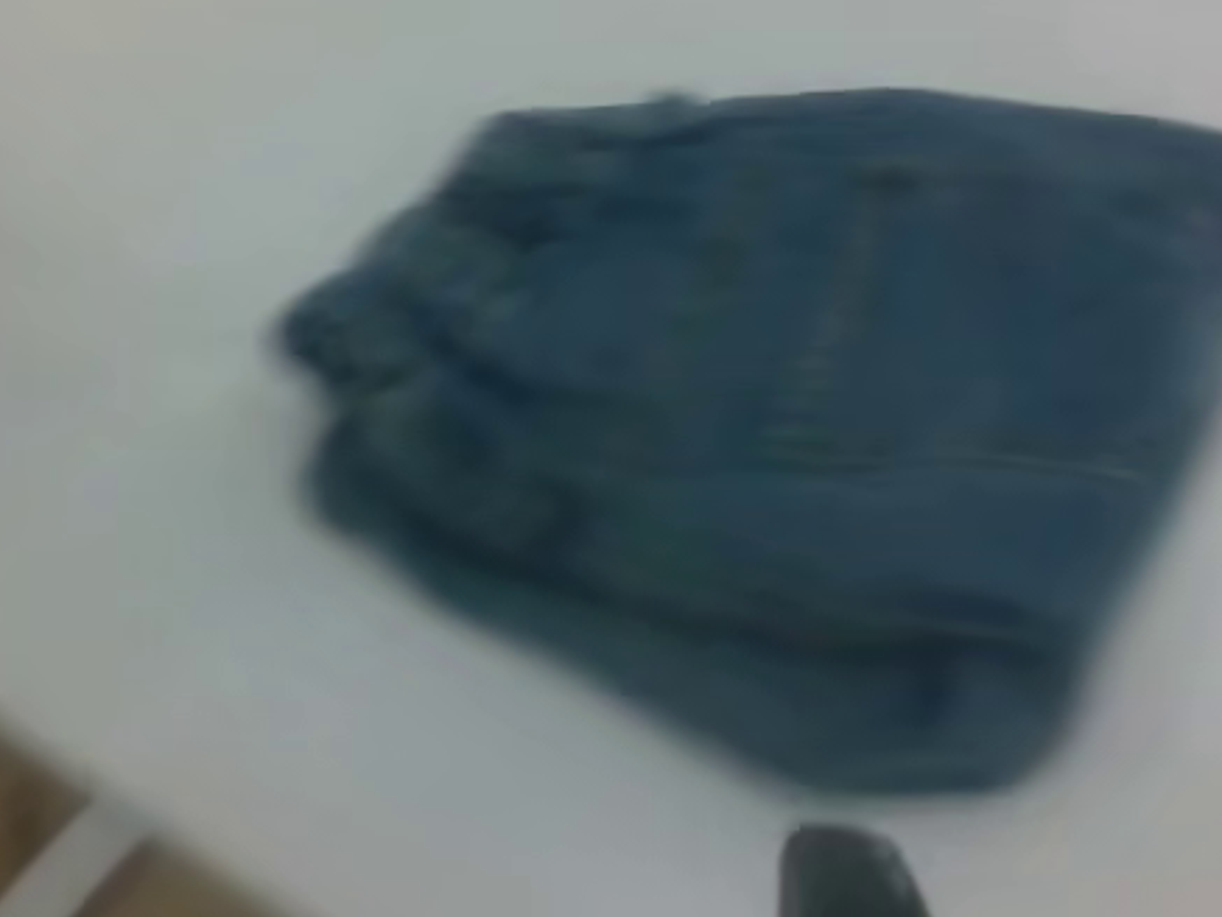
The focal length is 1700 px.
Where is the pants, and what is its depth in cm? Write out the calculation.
Pixel: (812, 420)
Opposite edges: (438, 187), (1163, 525)
Size in the image = sqrt((1163 - 438)**2 + (525 - 187)**2) = 800 px
Actual size ~ 25.6 cm
Distance from the camera = focal length * actual size / size in the image = 1700 * 25.6 / 800 = 54.4 cm
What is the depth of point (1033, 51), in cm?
61.1
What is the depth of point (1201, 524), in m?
0.494
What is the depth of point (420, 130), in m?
0.628
